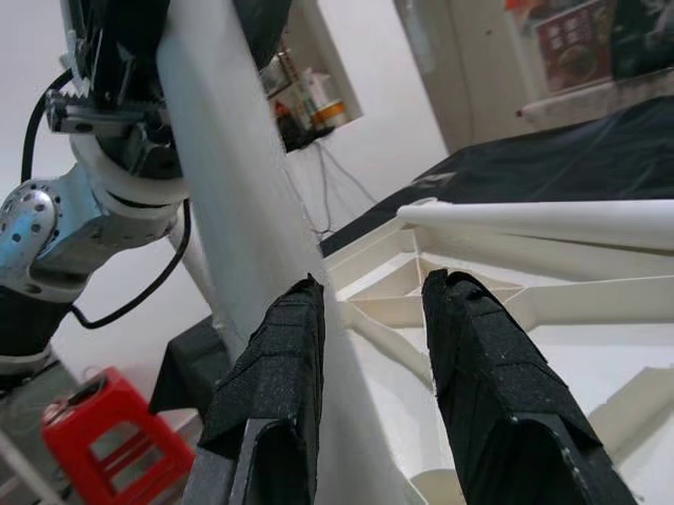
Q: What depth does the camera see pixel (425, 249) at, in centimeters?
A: 59.1 cm or so.
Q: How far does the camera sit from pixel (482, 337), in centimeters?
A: About 7.0 cm from the camera.
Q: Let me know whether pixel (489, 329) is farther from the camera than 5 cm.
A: Yes
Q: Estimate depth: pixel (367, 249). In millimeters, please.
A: I'd estimate 611 mm.
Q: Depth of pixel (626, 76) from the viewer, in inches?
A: It's 37.5 in away.
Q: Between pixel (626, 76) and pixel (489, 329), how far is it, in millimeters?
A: Around 1153 mm.
